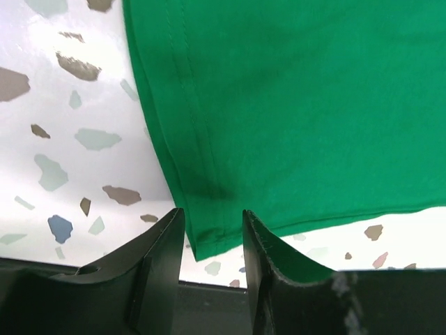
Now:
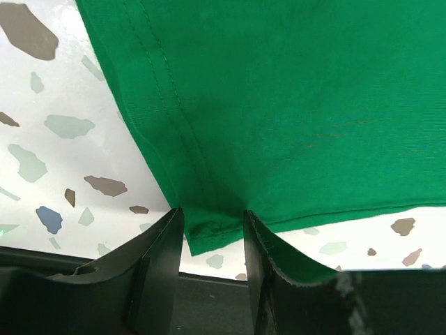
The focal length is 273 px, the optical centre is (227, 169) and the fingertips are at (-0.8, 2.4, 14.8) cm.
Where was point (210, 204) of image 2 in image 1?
[216, 212]
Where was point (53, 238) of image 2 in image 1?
[59, 248]
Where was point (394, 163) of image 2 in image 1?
[368, 177]
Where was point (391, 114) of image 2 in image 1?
[367, 137]
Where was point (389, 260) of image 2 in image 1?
[362, 263]
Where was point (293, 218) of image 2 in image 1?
[286, 224]
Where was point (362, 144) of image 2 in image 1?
[344, 160]
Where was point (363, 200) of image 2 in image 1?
[343, 208]
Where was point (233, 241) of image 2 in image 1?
[234, 247]
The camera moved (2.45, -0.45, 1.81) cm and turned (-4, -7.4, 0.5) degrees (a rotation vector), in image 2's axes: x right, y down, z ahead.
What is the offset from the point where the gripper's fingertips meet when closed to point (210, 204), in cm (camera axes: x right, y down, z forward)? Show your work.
In image 1: (216, 212)
Lens distortion: small
Without the rotation = (216, 212) rotated by (4, 7.4, -0.5) degrees = (252, 193)
Disparity in x = 252 − 210 = 42 px
Pixels from centre = 252 − 227 = 25 px
Depth = (focal length × move right − pixels from centre × move ahead) / disparity = (273 × 2.45 − 25 × 1.81) / 42 = (668.85 − 45.25) / 42 = 623.6 / 42 = 14.8 cm
Right of the camera = (x − centre x) × depth / focal length = (210 − 227) × 14.8 / 273 = -0.9 cm
Down from the camera = (y − centre y) × depth / focal length = (204 − 169) × 14.8 / 273 = 1.9 cm
Offset = (right, down, depth) − fingertips = (-0.9, 1.9, 14.8) − (-0.8, 2.4, 14.8) = (-0.1, -0.5, 0.0) cm
Would the fingertips close on that exact spot? yes
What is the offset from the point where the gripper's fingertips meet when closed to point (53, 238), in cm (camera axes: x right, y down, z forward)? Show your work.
In image 1: (59, 248)
Lens distortion: small
Without the rotation = (59, 248) rotated by (4, 7.4, -0.5) degrees = (107, 224)
Disparity in x = 107 − 53 = 54 px
Pixels from centre = 107 − 227 = -120 px
Depth = (focal length × move right − pixels from centre × move ahead) / disparity = (273 × 2.45 − (-120) × 1.81) / 54 = (668.85 − (-217.2)) / 54 = 886.05 / 54 = 16.4 cm
Right of the camera ≈ -10.6 cm
Down from the camera ≈ 4.2 cm
Offset = (right, down, depth) − fingertips = (-10.6, 4.2, 16.4) − (-0.8, 2.4, 14.8) = (-9.8, 1.8, 1.6) cm
Would the fingertips close on that exact spot? no
